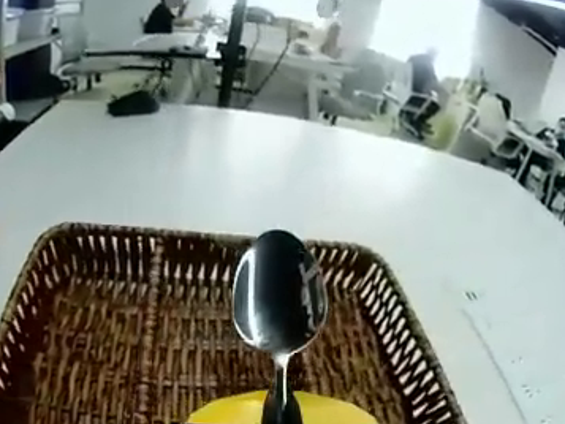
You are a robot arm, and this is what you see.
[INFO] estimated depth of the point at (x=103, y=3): 257.7 centimetres.
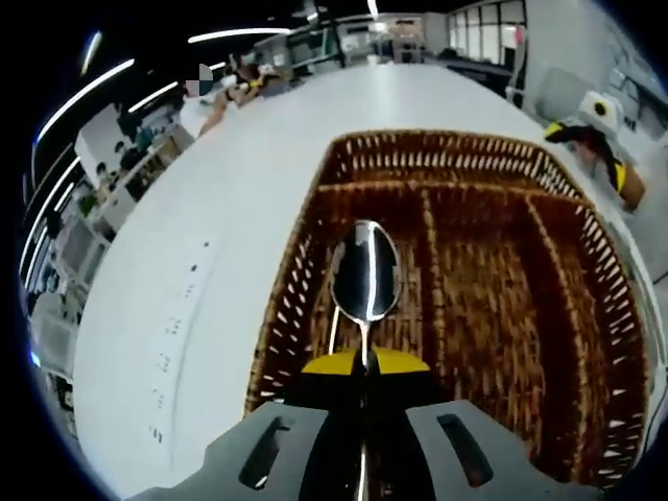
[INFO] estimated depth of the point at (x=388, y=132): 20.1 centimetres.
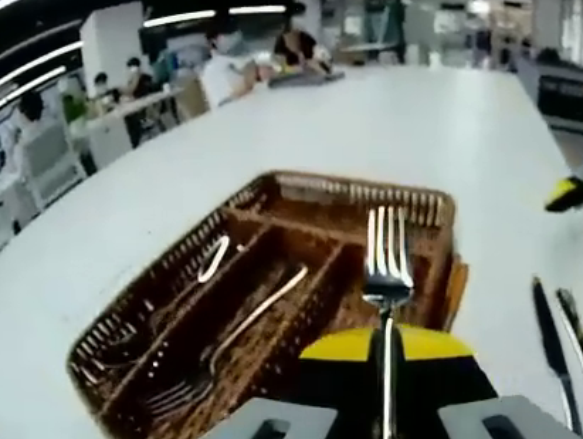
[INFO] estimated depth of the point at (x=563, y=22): 263.9 centimetres.
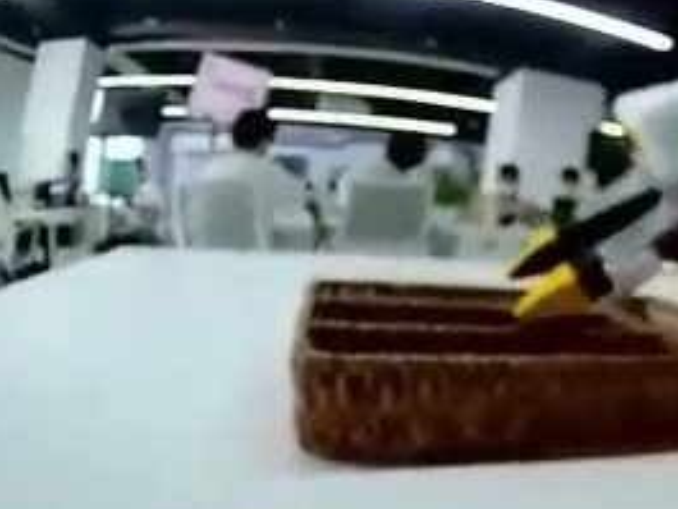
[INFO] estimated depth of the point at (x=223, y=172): 228.3 centimetres.
